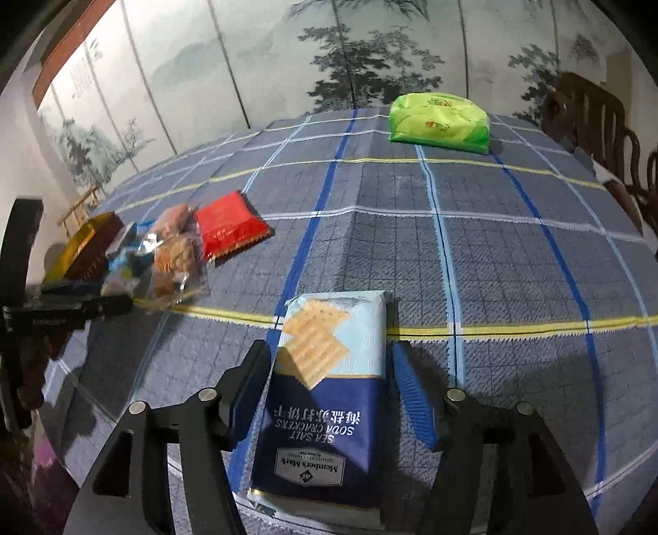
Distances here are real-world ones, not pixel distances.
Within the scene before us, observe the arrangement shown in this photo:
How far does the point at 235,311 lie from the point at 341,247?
8.8 cm

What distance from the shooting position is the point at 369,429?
0.283 ft

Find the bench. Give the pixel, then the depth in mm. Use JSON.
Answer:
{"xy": [494, 255], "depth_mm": 152}

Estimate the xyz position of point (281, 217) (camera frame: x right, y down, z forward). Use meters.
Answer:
(-0.044, -0.056, 0.224)

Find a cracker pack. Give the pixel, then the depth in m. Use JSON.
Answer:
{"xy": [325, 395], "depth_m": 0.099}

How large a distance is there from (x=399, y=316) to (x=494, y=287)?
6.8cm

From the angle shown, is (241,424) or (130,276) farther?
(130,276)

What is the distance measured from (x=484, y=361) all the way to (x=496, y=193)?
174 millimetres

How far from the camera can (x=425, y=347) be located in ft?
0.41

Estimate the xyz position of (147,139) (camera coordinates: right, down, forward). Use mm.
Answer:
(-1068, -818, 1025)

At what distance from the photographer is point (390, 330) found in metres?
0.14

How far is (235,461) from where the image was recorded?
0.325ft

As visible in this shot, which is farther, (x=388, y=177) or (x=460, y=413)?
(x=388, y=177)

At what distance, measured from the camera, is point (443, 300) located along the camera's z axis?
0.14m

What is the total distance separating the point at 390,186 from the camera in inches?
8.91

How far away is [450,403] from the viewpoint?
6.8 centimetres

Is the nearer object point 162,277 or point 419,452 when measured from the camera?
point 419,452

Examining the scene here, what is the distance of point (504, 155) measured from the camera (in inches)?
9.77

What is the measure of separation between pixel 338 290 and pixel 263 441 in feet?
0.33
